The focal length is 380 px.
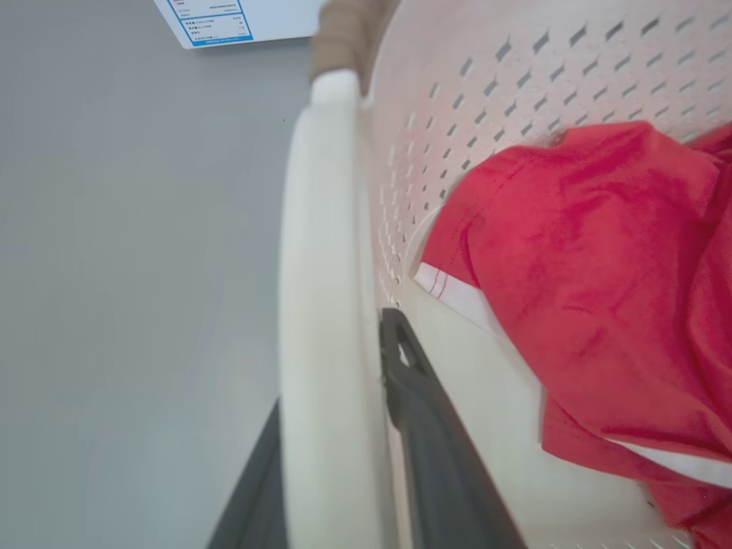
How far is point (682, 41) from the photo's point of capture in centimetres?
11.6

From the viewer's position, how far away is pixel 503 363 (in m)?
0.191

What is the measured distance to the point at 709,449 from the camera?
0.141 meters

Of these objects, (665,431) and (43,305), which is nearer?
(665,431)

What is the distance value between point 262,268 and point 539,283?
0.463ft

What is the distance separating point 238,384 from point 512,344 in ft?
0.474

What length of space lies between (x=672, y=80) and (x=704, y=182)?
49 millimetres

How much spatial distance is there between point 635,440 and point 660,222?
0.097m

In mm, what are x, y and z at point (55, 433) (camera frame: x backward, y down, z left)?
(-198, 87, 169)

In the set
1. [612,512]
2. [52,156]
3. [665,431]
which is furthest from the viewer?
[52,156]

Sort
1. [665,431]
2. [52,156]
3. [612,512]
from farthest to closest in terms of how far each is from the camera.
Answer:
[52,156] → [612,512] → [665,431]

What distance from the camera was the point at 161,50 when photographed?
0.212m

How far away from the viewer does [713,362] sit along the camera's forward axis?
0.148 meters

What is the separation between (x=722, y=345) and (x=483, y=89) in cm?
14.4

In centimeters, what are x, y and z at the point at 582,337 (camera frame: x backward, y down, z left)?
(-16.6, 2.8, -9.7)

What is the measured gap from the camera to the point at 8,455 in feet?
0.648

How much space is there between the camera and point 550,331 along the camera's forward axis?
172 mm

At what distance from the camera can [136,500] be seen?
0.195 metres

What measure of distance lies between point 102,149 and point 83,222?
4.3 cm

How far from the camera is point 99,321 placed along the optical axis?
0.202 metres

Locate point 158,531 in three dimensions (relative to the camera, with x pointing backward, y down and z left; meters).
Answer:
(-0.193, 0.135, 0.108)

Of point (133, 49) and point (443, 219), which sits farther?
point (133, 49)
